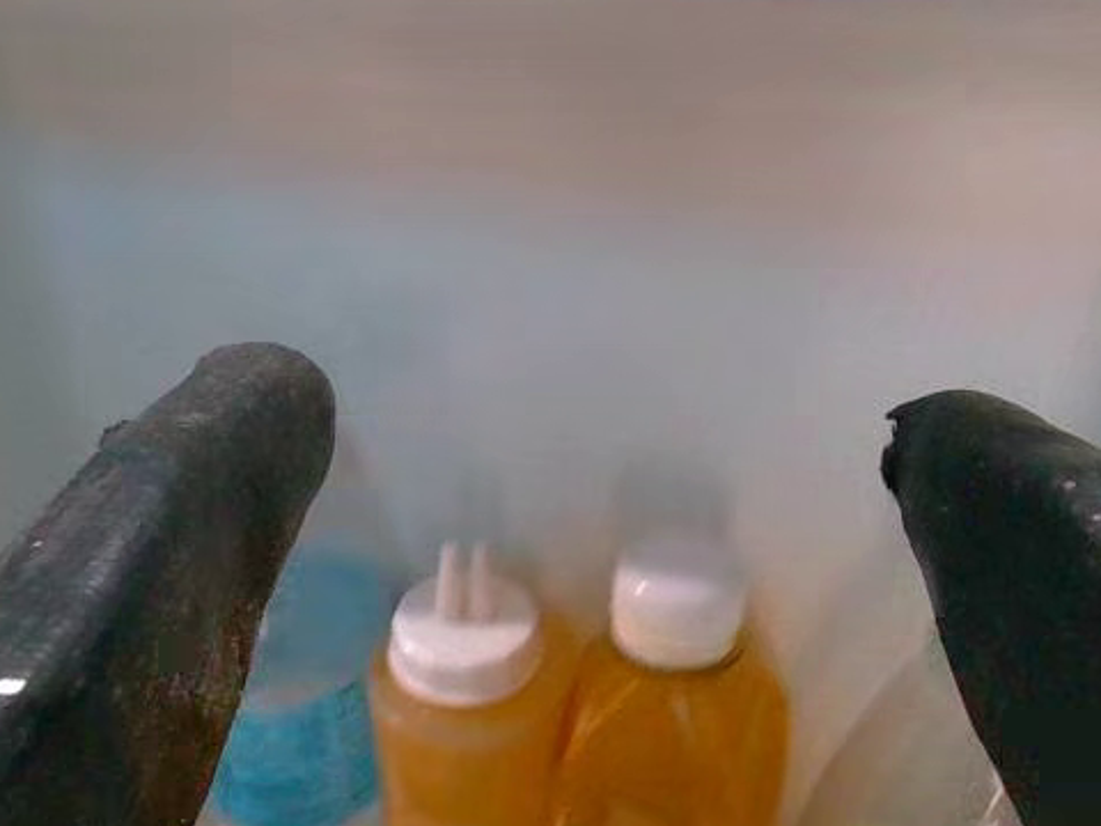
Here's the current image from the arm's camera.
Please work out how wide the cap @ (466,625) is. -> 3.7 cm
